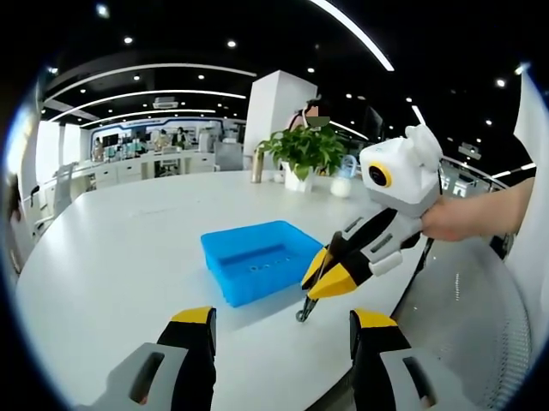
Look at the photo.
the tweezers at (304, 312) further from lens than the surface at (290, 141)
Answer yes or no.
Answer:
No
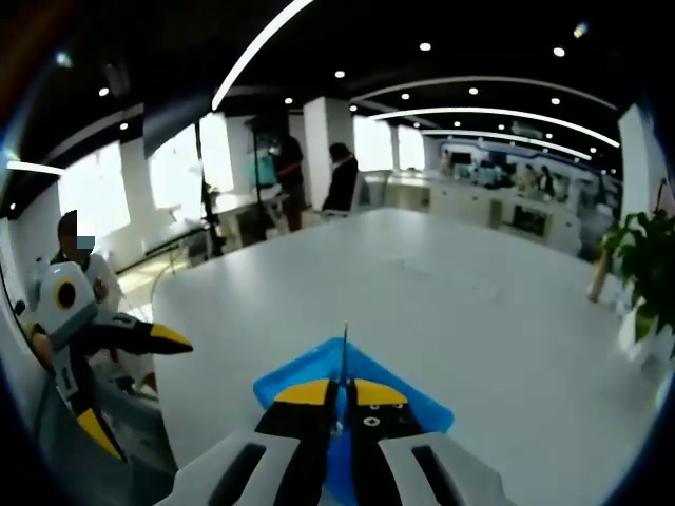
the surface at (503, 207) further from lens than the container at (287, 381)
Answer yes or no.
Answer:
Yes
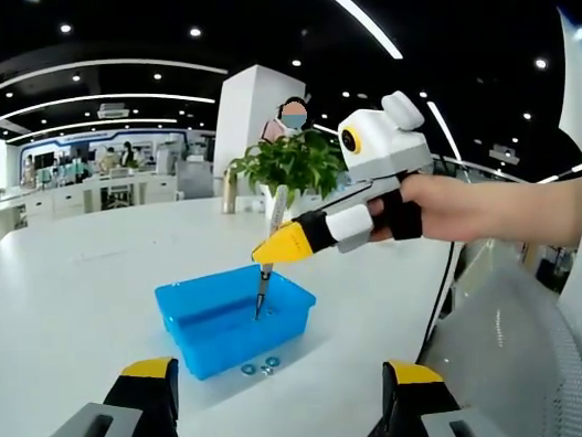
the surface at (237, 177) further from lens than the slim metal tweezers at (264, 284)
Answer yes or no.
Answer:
Yes
